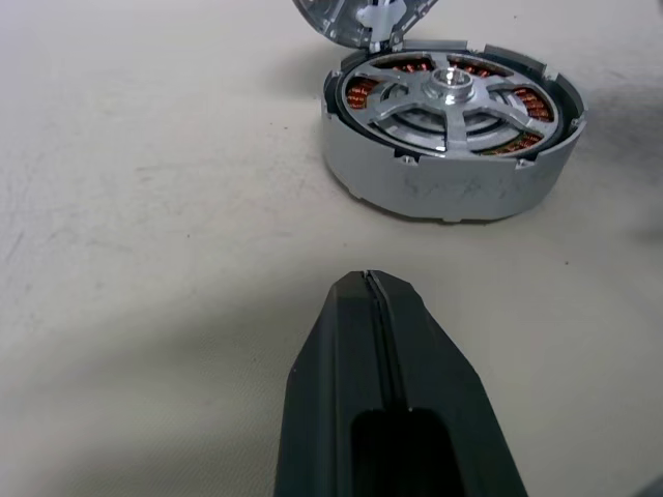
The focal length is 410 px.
Between the spoked rotor seen at x=452, y=97 and point x=45, y=338, the distance is 156 millimetres.
In this image, the depth of the spoked rotor seen at x=452, y=97 is roughly 152 millimetres.
From the viewpoint, point x=107, y=113 is farther than point x=384, y=230 by approximately 61 millimetres.
